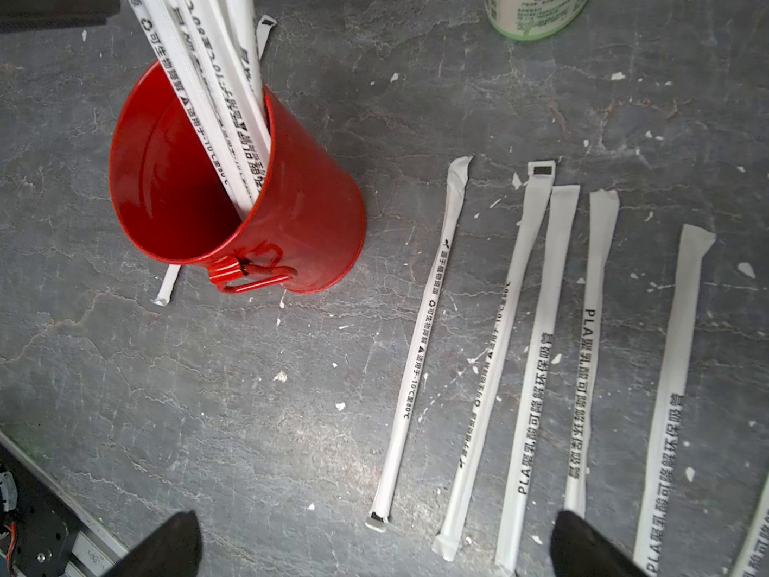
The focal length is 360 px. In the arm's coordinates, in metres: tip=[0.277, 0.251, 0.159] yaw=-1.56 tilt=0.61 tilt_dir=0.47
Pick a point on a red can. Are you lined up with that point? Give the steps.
Red can: pixel (297, 245)
Going straight down, the gripper lands at: (451, 424)
Gap right in the image ≈ -0.069 m
Gap up in the image ≈ 0.095 m
Image right, in the arm's axes = (cos(yaw), sin(yaw)) = (cos(-1.56), sin(-1.56)) = (0.011, -1.000)
Image up, in the arm's axes = (-sin(yaw), cos(yaw)) = (1.000, 0.011)
Move = gap right × image right + gap up × image up = -0.069 × (0.011, -1.000) + 0.095 × (1.000, 0.011) = (0.094, 0.070) m
Target = tip + move = (0.277, 0.251) + (0.094, 0.070) = (0.371, 0.321) m
Distance to move = √(0.094² + 0.070²) = 0.117 m
Lined up (within 0.02 m)? 0.117 ≥ 0.02, so no
